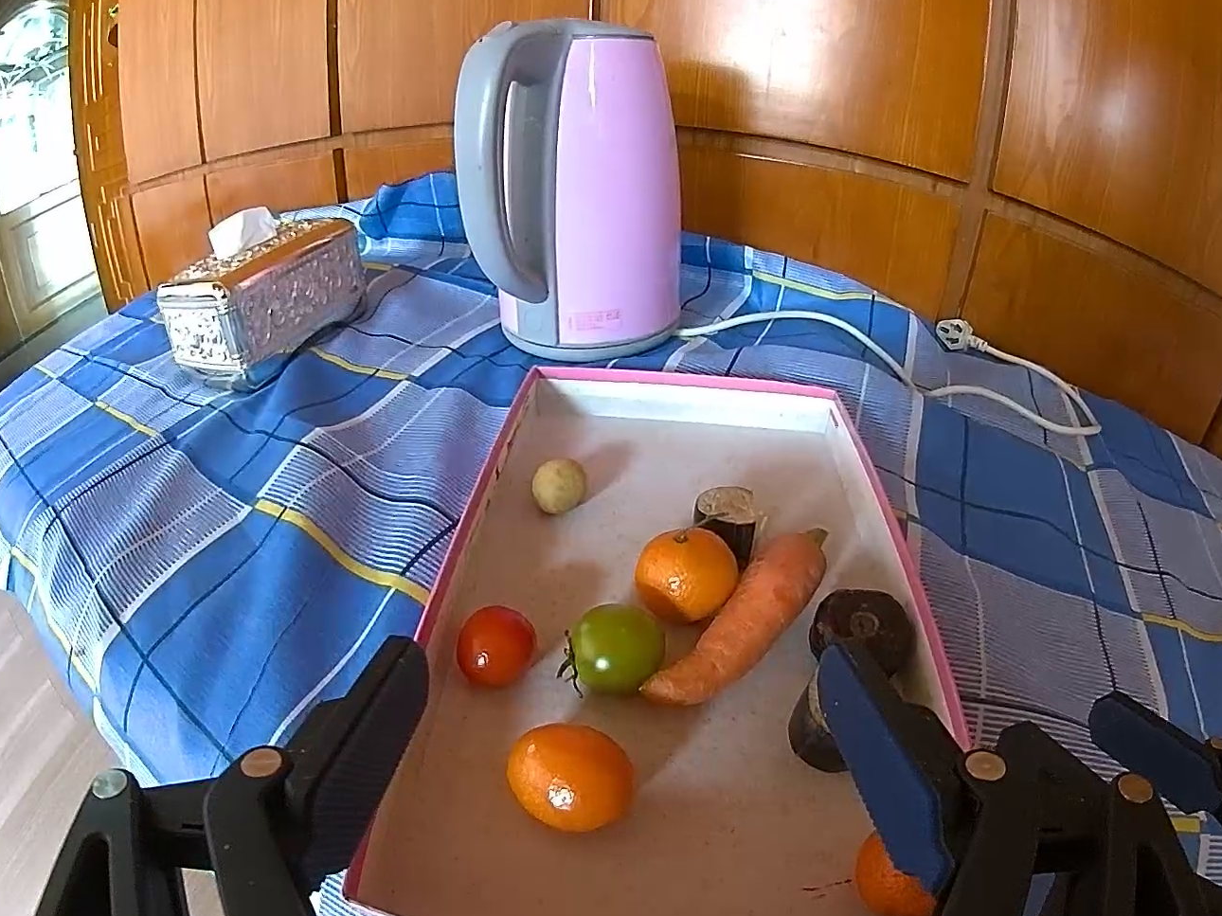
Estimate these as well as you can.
[request] Advising a photographer using on-camera flash on two matching objects: which risks being overexposed, the red tomato @ (496, 641) or the pink kettle @ (566, 153)?
[reply] the red tomato
[request] Imagine walking toward the camera from a point far beyond both objects along its line of sight. Which would you reach first, the carrot @ (786, 573) or the pink kettle @ (566, 153)?
[reply] the pink kettle
[request] If x increases rightward in the image, is the image x of the pink kettle @ (566, 153) minus the image x of the carrot @ (786, 573) positive or negative?
[reply] negative
[request] Sorting the red tomato @ (496, 641) and the pink kettle @ (566, 153) by pixel row counted from the top, largest first, which ends up first in the list: the pink kettle @ (566, 153) or the red tomato @ (496, 641)?
[reply] the red tomato
[request] To bring the pink kettle @ (566, 153) toward the carrot @ (786, 573), should the gripper drag it rightward in the image?
[reply] yes
